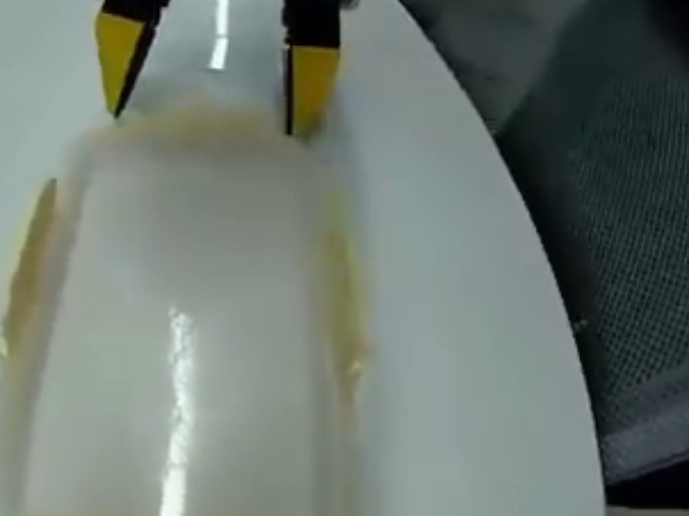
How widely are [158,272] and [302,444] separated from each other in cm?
7.6

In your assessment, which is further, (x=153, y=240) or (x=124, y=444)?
(x=153, y=240)

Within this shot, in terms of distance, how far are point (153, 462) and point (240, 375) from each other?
0.124 ft

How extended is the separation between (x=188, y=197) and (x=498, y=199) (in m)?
0.15

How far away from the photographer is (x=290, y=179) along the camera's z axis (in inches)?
8.03

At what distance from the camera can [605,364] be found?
7.98 inches

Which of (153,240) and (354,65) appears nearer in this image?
(153,240)

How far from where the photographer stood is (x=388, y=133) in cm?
24.6

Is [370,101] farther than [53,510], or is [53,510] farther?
[370,101]

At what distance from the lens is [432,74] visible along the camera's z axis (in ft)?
1.03

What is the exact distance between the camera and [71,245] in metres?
0.16

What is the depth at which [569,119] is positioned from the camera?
0.932ft

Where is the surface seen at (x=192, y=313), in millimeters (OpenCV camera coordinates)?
(-49, 18, 151)

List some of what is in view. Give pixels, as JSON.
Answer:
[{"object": "clear plastic container", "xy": [172, 364]}, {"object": "grey mesh chair", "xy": [676, 215]}]

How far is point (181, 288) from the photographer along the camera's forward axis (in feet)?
0.51

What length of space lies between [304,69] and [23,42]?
0.665 feet

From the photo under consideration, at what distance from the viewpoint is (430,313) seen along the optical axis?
178 mm

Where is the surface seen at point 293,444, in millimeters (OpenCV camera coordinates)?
(-14, 54, 134)
